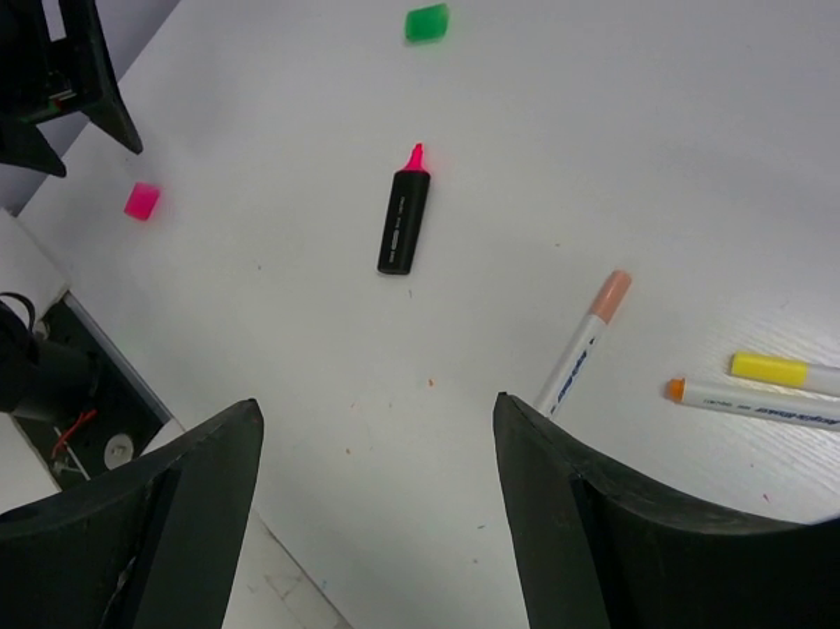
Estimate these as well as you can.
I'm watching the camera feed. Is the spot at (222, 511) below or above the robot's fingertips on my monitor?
Below.
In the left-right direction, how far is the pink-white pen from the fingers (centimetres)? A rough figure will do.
Right 13 cm.
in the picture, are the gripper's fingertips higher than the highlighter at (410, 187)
No.
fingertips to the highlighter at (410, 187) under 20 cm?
No.
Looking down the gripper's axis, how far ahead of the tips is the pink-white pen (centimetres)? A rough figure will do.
About 14 cm.
